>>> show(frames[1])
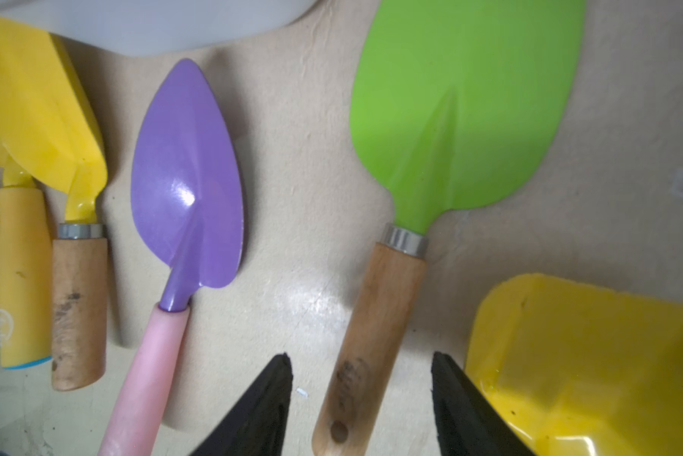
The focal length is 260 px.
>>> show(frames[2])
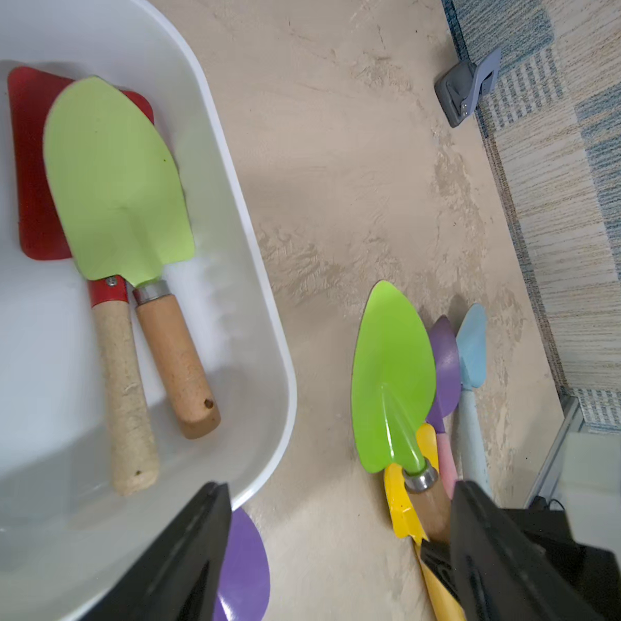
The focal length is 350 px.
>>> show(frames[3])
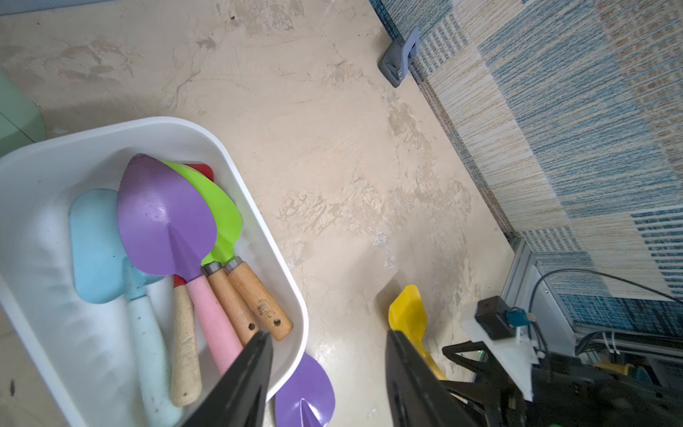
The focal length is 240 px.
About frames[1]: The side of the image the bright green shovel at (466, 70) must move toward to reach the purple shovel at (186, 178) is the left.
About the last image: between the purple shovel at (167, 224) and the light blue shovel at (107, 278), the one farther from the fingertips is the light blue shovel.
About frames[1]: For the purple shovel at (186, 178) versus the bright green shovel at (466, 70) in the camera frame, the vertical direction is down.
